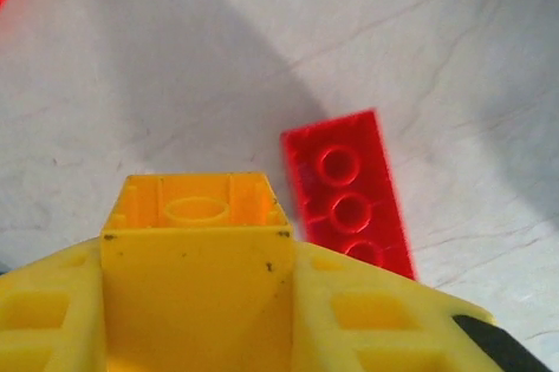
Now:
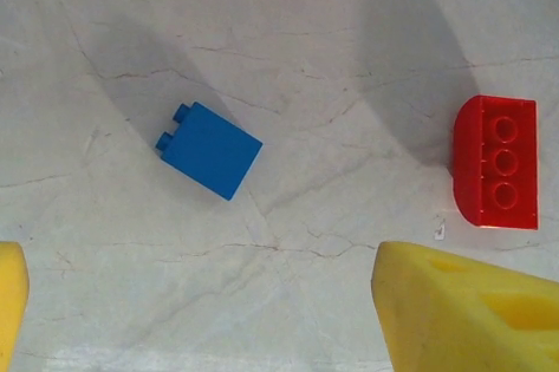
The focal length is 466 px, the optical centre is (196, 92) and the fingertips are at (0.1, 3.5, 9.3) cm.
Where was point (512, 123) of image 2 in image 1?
[347, 153]
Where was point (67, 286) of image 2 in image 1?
out of view
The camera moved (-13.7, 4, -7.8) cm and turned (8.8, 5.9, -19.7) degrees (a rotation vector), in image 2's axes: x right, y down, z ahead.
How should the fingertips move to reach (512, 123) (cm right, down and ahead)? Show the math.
Match in image 1: (347, 153)
Lens distortion: small
Corrected for the turn = (347, 153) rotated by (-8.8, -5.9, 19.7) degrees = (259, 265)
Parallax in x = 259 - 512 = -253 px
Pixels from centre = 259 - 196 = 63 px
Depth = (focal length * move right - pixels from centre * move ahead) / parallax = (466 * (-13.7) - 63 * (-7.8)) / (-253) = (-6384.2 - (-491.4)) / (-253) = -5892.8 / (-253) = 23.3 cm
Right of the camera: about 16.0 cm
Down from the camera: about 1.6 cm
From the fingertips = (right, down, depth) - fingertips = (16.0, 1.6, 23.3) - (0.1, 3.5, 9.3) = (15.9, -1.9, 14.0) cm
Is that point where the fingertips would close? no
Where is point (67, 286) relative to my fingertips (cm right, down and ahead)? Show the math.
Match in image 1: out of view, so can't triangulate
Depth by eye: about 21.6 cm
Right of the camera = (x - centre x) * depth / focal length = (67 - 196) * 21.6 / 466 = -6.0 cm
Down from the camera = (y - centre y) * depth / focal length = (286 - 92) * 21.6 / 466 = 9.0 cm
From the fingertips = (right, down, depth) - fingertips = (-6.0, 9.0, 21.6) - (0.1, 3.5, 9.3) = (-6.1, 5.5, 12.3) cm
Is that point where the fingertips would close? no
